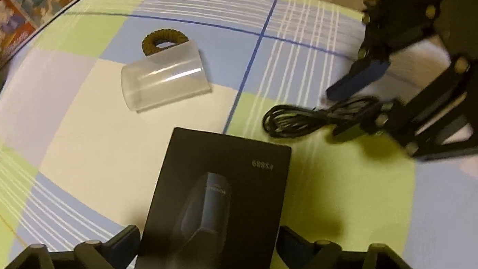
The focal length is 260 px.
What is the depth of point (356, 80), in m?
0.147
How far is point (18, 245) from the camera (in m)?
0.201
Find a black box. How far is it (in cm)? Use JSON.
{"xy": [210, 233], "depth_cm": 13.2}
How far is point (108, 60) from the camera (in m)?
0.251
